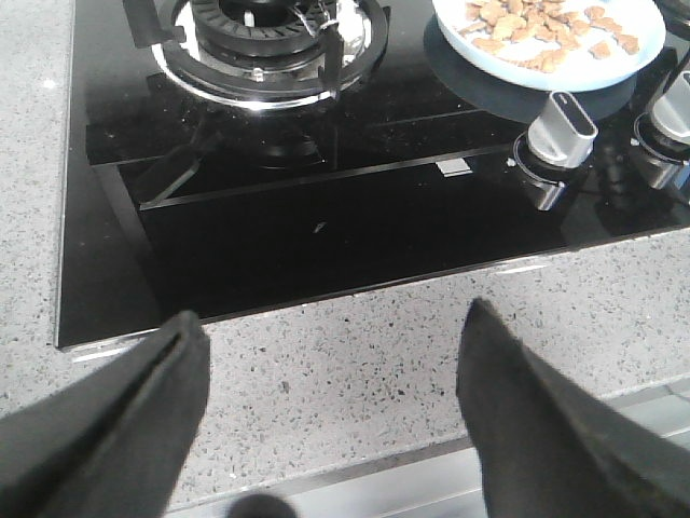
Seen from the camera, pixel column 110, row 111 lies at a depth of 369 millimeters.
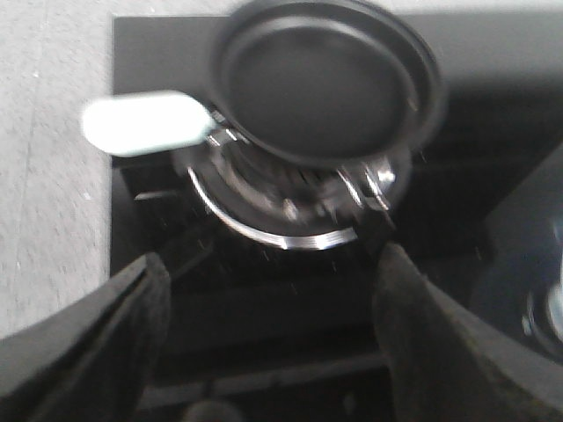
Seen from the camera, pixel column 274, row 389 lies at a depth of 273 millimeters.
